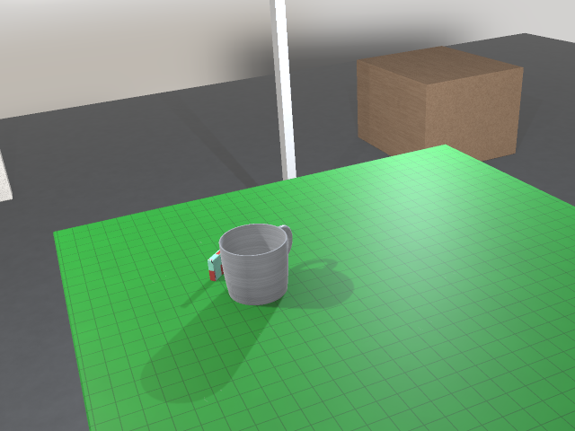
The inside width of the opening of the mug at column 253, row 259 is 9.1 cm.
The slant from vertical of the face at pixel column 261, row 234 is 1 deg.
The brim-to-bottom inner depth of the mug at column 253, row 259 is 7.9 cm.
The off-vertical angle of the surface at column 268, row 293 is 6 deg.
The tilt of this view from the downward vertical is 64 deg.
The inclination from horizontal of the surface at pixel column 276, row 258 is 89 deg.
